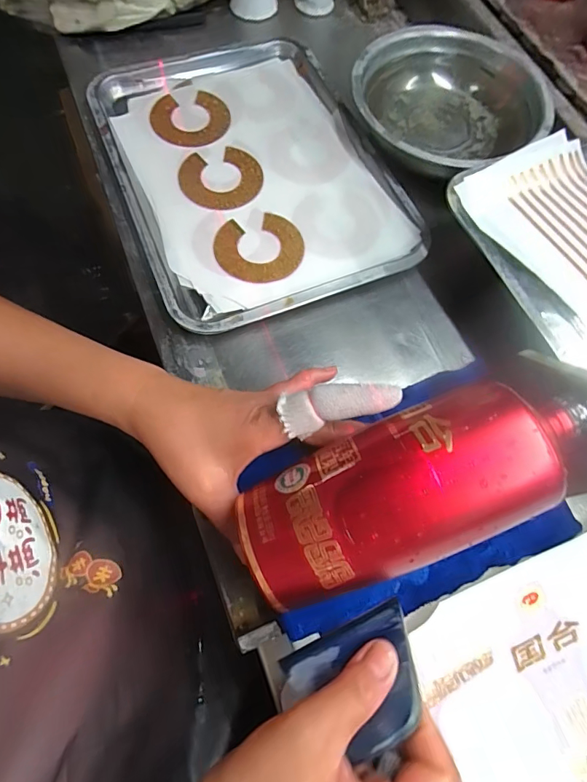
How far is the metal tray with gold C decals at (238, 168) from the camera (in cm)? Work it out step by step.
Edges: (209, 52), (304, 306)
Physical size ≈ 27.3 cm
Apparent size = sqrt((304 - 209)^2 + (306 - 52)^2) = 271 px
Focal length ≈ 420 px
Distance = focal length * physical size / apparent size = 420 * 27.3 / 271 = 42.3 cm
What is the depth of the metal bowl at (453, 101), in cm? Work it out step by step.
Edges: (354, 101), (553, 102)
Physical size ≈ 20.5 cm
Apparent size = sqrt((553 - 354)^2 + (102 - 101)^2) = 199 px
Distance = focal length * physical size / apparent size = 420 * 20.5 / 199 = 43.3 cm
